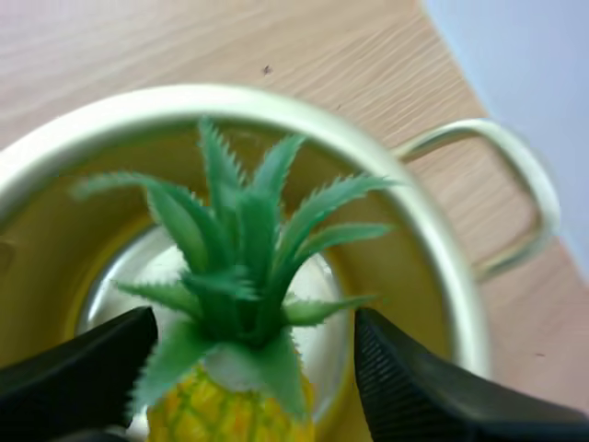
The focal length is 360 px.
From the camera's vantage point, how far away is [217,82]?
18.7 cm

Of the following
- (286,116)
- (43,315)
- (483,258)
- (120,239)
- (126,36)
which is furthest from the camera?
(483,258)

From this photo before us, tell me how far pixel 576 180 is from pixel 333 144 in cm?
18.6

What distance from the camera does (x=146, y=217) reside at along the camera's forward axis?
0.525ft

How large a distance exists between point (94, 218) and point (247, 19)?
0.138 m

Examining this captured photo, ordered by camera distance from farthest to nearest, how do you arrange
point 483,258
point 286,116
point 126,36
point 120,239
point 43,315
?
1. point 483,258
2. point 126,36
3. point 120,239
4. point 43,315
5. point 286,116

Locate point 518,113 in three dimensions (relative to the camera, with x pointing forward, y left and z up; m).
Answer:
(0.216, -0.136, 0.068)

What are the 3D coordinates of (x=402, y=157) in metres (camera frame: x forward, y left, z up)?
(0.207, -0.061, 0.039)

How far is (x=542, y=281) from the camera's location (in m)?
0.214

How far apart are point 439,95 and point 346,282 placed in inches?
5.26

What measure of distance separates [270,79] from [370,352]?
15.4cm

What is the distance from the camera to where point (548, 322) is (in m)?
0.210

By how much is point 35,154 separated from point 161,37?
0.389 ft

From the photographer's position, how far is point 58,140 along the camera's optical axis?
9.7 cm

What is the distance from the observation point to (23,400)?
6.2 cm

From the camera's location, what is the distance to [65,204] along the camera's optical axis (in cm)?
11.1

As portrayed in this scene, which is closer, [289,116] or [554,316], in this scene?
[289,116]

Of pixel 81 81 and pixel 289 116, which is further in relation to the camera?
pixel 81 81

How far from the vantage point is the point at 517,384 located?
0.649 ft

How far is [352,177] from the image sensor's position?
117 millimetres

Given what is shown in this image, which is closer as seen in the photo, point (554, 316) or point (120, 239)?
point (120, 239)

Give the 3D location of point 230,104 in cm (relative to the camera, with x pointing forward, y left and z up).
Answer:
(10.9, 2.0, 3.7)

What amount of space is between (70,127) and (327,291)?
12.8 cm
